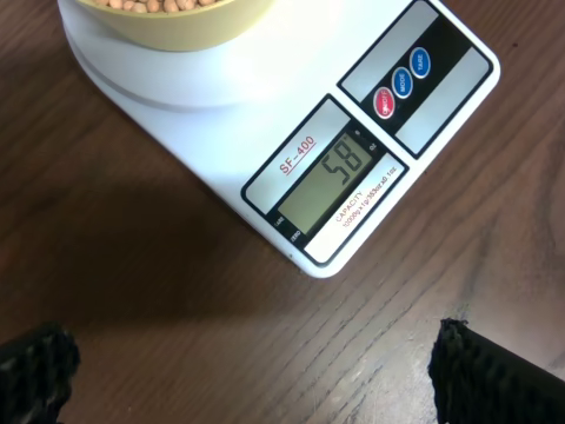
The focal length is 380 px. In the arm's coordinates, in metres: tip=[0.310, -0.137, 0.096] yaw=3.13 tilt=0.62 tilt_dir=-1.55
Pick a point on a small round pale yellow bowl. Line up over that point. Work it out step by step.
Small round pale yellow bowl: at (192, 30)
Going straight down, the gripper lands at: (258, 310)
Offset right in the picture ≈ -0.025 m
Offset up in the picture ≈ 0.109 m
Picture right, in the arm's axes = (cos(yaw), sin(yaw)) = (cos(3.13), sin(3.13)) = (-1.000, 0.012)
Picture up, in the arm's axes = (-sin(yaw), cos(yaw)) = (-0.012, -1.000)
Move = offset right × picture right + offset up × picture up = -0.025 × (-1.000, 0.012) + 0.109 × (-0.012, -1.000) = (0.024, -0.109) m
New position = tip + move = (0.310, -0.137) + (0.024, -0.109) = (0.334, -0.246) m
Length of the move = √(0.024² + (-0.109)²) = 0.112 m
Lined up to begin with (within 0.02 m)? 0.112 ≥ 0.02, so no
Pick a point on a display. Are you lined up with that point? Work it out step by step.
Display: at (344, 160)
Going straight down, the gripper lands at: (258, 310)
Offset right in the picture ≈ 0.041 m
Offset up in the picture ≈ 0.074 m
Picture right, in the arm's axes = (cos(yaw), sin(yaw)) = (cos(3.13), sin(3.13)) = (-1.000, 0.012)
Picture up, in the arm's axes = (-sin(yaw), cos(yaw)) = (-0.012, -1.000)
Move = offset right × picture right + offset up × picture up = 0.041 × (-1.000, 0.012) + 0.074 × (-0.012, -1.000) = (-0.042, -0.074) m
New position = tip + move = (0.310, -0.137) + (-0.042, -0.074) = (0.268, -0.211) m
Length of the move = √((-0.042)² + (-0.074)²) = 0.085 m
Lined up (within 0.02 m)? 0.085 ≥ 0.02, so no
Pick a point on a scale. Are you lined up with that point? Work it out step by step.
Scale: at (307, 113)
Going straight down, the gripper lands at: (258, 310)
Offset right in the picture ≈ 0.024 m
Offset up in the picture ≈ 0.096 m
Picture right, in the arm's axes = (cos(yaw), sin(yaw)) = (cos(3.13), sin(3.13)) = (-1.000, 0.012)
Picture up, in the arm's axes = (-sin(yaw), cos(yaw)) = (-0.012, -1.000)
Move = offset right × picture right + offset up × picture up = 0.024 × (-1.000, 0.012) + 0.096 × (-0.012, -1.000) = (-0.025, -0.096) m
New position = tip + move = (0.310, -0.137) + (-0.025, -0.096) = (0.285, -0.233) m
Length of the move = √((-0.025)² + (-0.096)²) = 0.099 m
Lined up (within 0.02 m)? 0.099 ≥ 0.02, so no
